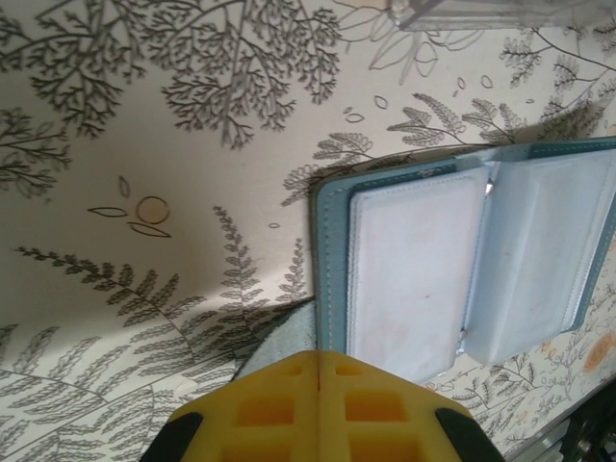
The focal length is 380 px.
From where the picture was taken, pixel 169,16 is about 79 mm away.
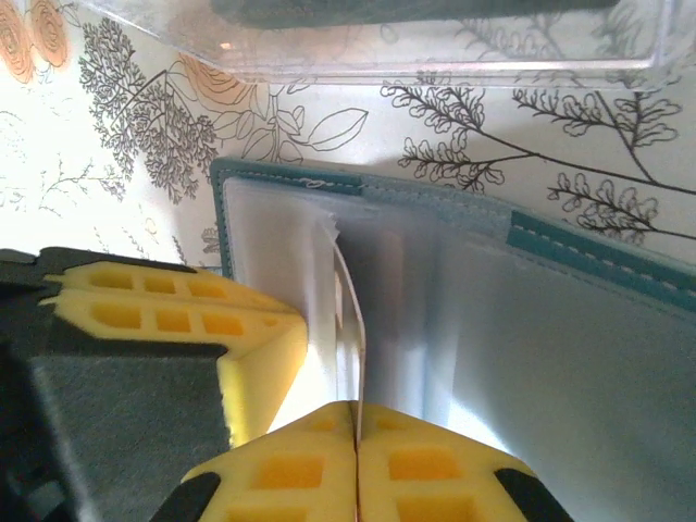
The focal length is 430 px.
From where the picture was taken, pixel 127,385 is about 81 mm away.
